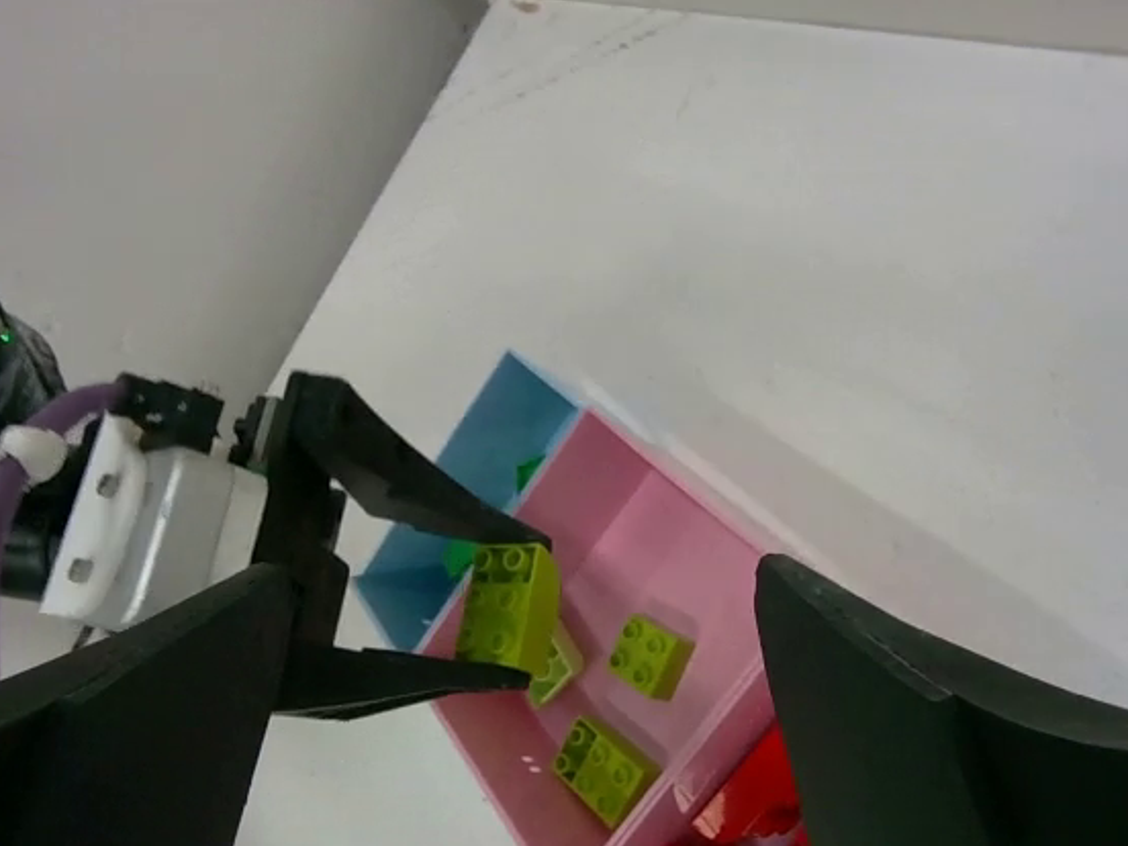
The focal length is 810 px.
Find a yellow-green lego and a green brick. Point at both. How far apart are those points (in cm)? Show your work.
Yellow-green lego: pixel (652, 659), depth ≈ 39.2 cm
Green brick: pixel (601, 767), depth ≈ 39.2 cm
Difference across the image ≈ 5.8 cm
Depth difference = 39.2 − 39.2 = 0.0 cm
Distance = √(difference across the image² + depth difference²) = √(5.8² + 0.0²) = 5.8 cm
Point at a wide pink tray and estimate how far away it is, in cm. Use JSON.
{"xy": [638, 546], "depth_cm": 43.8}
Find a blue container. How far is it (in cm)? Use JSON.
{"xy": [520, 415], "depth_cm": 47.7}
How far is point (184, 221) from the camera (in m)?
0.729
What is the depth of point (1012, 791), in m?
0.066
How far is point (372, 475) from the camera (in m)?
0.270
